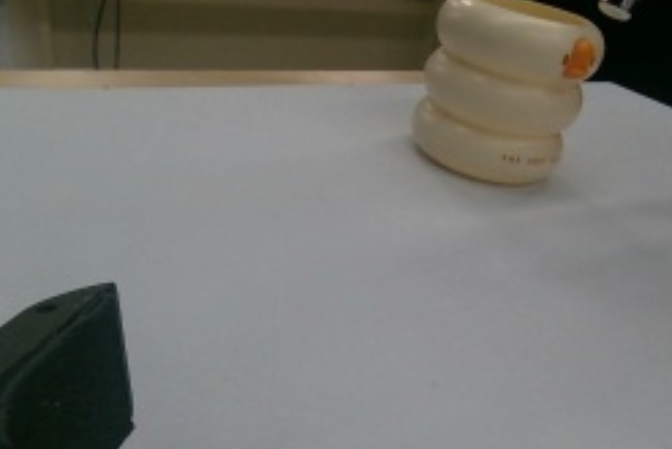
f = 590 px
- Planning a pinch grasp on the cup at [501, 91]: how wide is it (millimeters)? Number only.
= 96
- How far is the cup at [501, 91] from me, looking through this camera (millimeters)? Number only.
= 340
